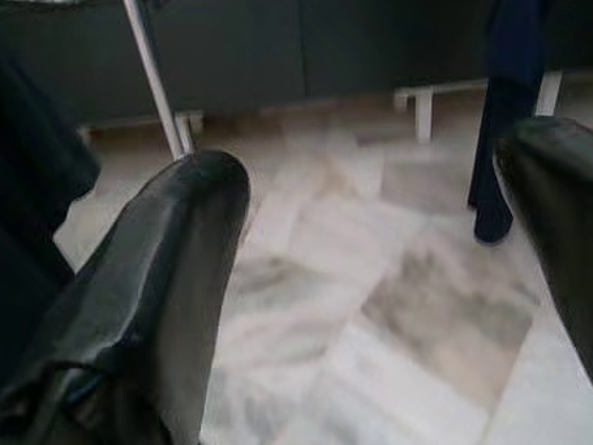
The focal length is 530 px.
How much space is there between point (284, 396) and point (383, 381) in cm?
16.4

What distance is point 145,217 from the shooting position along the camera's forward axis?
0.065 metres

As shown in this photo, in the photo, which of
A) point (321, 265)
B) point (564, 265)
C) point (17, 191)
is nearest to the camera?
point (564, 265)

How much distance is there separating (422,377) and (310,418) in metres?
0.194

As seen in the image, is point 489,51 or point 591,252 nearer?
point 591,252

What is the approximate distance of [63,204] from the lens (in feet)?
1.158

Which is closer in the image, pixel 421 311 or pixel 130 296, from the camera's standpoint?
pixel 130 296

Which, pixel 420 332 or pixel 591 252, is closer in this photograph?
pixel 591 252

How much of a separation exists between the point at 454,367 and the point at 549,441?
0.169 m

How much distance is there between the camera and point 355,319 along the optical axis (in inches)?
38.54

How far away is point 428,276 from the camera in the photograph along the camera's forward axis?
3.390 ft

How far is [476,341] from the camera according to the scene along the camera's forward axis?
909mm

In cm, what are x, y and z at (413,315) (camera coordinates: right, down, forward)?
(21.3, 16.8, 96.8)

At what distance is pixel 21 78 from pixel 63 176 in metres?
0.063

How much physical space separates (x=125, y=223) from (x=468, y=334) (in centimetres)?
93.3

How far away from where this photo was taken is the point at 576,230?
74 mm

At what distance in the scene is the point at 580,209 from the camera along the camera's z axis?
0.074 m

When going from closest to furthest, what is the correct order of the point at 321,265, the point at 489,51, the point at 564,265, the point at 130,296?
the point at 130,296
the point at 564,265
the point at 489,51
the point at 321,265

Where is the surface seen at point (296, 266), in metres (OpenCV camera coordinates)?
(0.000, 0.091, 1.103)

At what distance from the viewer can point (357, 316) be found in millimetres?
983

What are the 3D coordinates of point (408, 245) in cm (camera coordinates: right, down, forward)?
(23.4, 4.8, 110.3)

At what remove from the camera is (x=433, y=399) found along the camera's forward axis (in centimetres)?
84.3

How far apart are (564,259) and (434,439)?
0.804m
